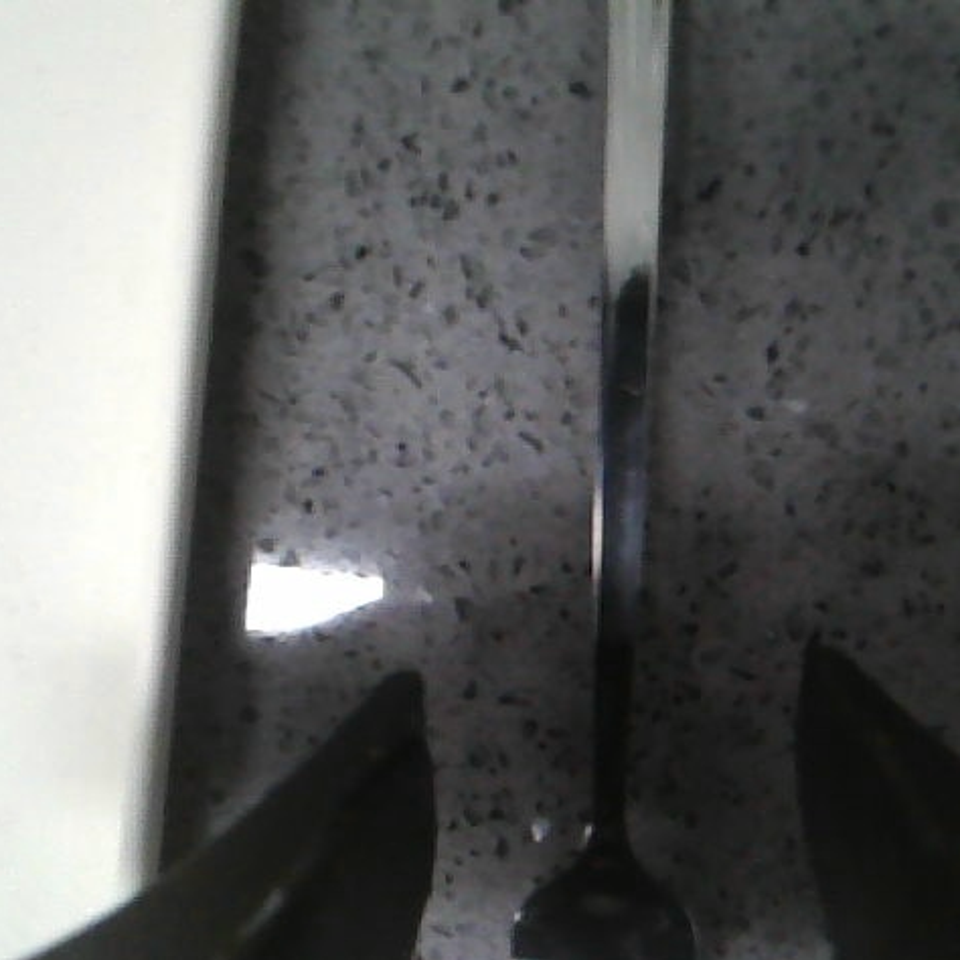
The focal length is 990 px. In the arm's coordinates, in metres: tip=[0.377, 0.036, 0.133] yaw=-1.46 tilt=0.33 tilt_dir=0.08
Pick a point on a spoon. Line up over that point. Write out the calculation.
Spoon: pixel (600, 920)
Going straight down, the gripper lands at: (619, 694)
Error right in the image ≈ -0.003 m
Error up in the image ≈ -0.029 m
Image right, in the arm's axes = (cos(yaw), sin(yaw)) = (cos(-1.46), sin(-1.46)) = (0.111, -0.994)
Image up, in the arm's axes = (-sin(yaw), cos(yaw)) = (0.994, 0.111)
Move = error right · image right + error up · image up = -0.003 · (0.111, -0.994) + (-0.029) · (0.994, 0.111) = (-0.029, 0.000) m
Target = tip + move = (0.377, 0.036) + (-0.029, 0.000) = (0.348, 0.036) m
Length of the move = √((-0.029)² + 0.000²) = 0.029 m
Lined up to begin with (within 0.02 m)? 0.029 ≥ 0.02, so no
